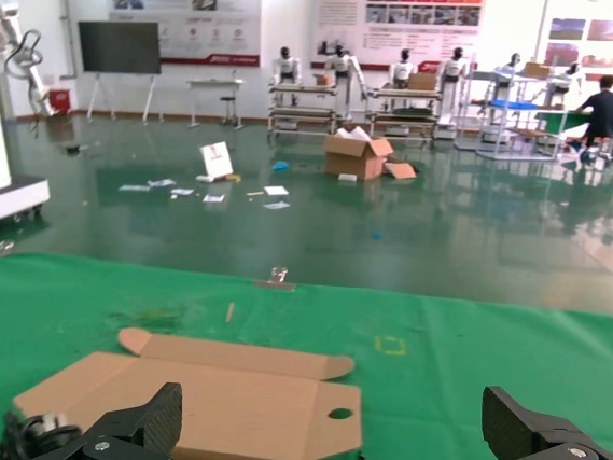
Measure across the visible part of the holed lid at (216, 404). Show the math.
Actual span ≈ 32.3 cm
Edges: (44, 381), (361, 424)
Span in the image = √((361 − 44)² + (424 − 381)²) = 320 px
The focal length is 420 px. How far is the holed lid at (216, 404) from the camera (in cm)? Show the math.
Depth = focal length × actual span / span in the image = 420 × 32.3 / 320 = 42.4 cm
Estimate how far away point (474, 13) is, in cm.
605.6
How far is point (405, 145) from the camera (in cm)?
630.9
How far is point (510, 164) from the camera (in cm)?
558.2
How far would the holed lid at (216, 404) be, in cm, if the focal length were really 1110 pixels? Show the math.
Depth = focal length × actual span / span in the image = 1110 × 32.3 / 320 = 112.0 cm
